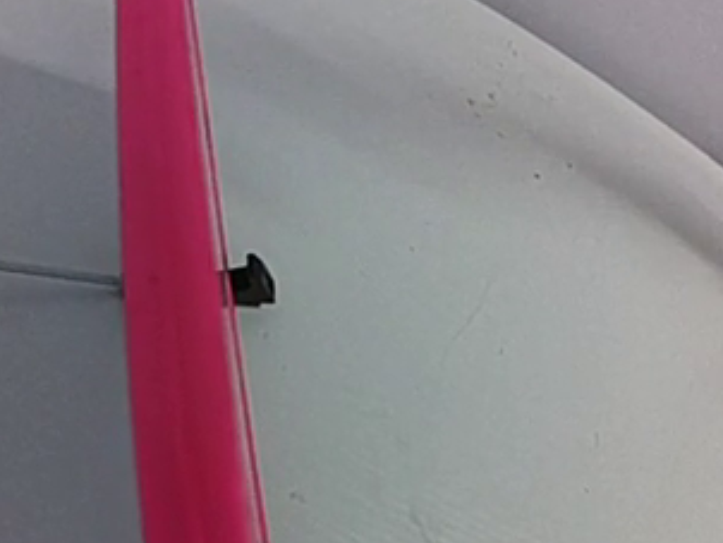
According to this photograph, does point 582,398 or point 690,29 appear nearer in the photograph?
point 582,398

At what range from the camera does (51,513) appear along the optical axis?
302mm

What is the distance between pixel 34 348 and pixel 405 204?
241 millimetres

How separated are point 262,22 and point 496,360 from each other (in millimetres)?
283

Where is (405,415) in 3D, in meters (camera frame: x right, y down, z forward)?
(0.022, 0.071, 0.402)

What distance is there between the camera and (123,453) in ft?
1.085

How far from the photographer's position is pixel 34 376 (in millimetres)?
333

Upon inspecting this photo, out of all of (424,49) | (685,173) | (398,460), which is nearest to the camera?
(398,460)

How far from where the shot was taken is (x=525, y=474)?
41.1 centimetres

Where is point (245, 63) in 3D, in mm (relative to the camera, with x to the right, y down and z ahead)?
(-74, -136, 516)

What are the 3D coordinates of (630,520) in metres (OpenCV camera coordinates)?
(0.152, 0.135, 0.422)

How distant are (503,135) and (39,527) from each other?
42.0cm

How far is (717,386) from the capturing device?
0.521 metres

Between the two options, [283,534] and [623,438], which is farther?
[623,438]

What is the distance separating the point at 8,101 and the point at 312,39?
0.225m

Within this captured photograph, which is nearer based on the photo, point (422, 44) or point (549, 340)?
point (549, 340)

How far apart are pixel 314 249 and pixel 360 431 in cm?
10.8

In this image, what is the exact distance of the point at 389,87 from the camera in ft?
1.840

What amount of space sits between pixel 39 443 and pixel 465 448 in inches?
8.19

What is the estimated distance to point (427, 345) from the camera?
1.422 ft

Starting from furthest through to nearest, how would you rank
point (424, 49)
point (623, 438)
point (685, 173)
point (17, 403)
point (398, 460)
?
point (685, 173)
point (424, 49)
point (623, 438)
point (398, 460)
point (17, 403)

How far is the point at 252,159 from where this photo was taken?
1.525ft

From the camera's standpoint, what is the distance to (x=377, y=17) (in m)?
0.610
